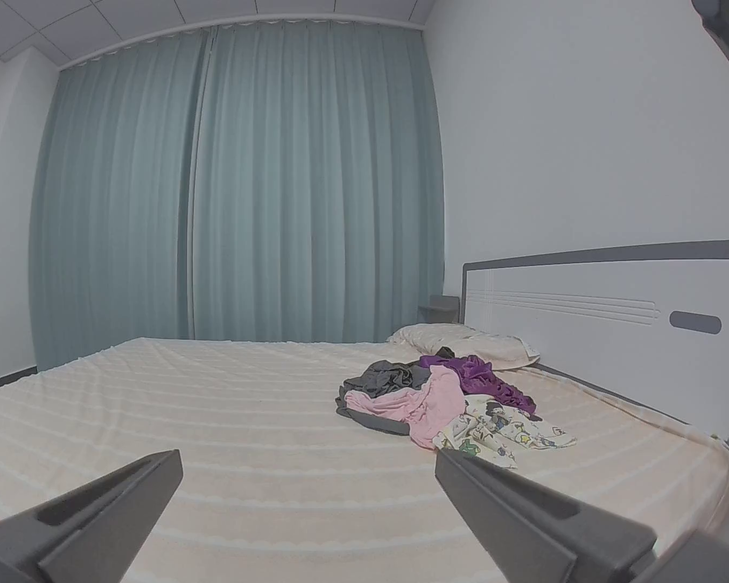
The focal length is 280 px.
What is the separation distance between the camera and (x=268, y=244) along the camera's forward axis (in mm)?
1724

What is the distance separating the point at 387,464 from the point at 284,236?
1.562m

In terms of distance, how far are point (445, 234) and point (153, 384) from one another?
1.926 metres

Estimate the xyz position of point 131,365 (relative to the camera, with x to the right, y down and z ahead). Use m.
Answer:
(-0.905, 0.282, 0.825)

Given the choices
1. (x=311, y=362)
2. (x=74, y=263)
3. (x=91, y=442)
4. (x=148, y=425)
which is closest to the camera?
(x=91, y=442)

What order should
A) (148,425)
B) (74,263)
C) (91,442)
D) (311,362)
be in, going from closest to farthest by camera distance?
(91,442), (148,425), (311,362), (74,263)

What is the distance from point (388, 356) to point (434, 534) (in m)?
0.936

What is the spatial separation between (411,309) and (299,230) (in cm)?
95.3

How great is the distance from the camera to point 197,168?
159.5cm

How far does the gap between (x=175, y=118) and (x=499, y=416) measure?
2447 millimetres

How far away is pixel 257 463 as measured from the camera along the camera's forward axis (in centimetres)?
40.6

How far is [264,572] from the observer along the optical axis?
200 mm

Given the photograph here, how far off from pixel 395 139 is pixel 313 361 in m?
1.661

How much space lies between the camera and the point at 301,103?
1.757 m

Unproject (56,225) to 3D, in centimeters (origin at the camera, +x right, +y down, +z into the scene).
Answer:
(-234.8, -60.4, 133.7)

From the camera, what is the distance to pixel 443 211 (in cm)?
199.5

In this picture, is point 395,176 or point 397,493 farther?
point 395,176

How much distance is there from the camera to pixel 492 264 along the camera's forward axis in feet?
4.635

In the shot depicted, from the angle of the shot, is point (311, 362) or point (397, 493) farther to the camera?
point (311, 362)

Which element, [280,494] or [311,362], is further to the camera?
[311,362]

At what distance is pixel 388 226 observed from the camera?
191.0 centimetres

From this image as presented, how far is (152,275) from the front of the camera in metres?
1.526

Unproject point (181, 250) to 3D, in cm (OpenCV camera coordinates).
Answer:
(-119.4, -29.8, 159.4)
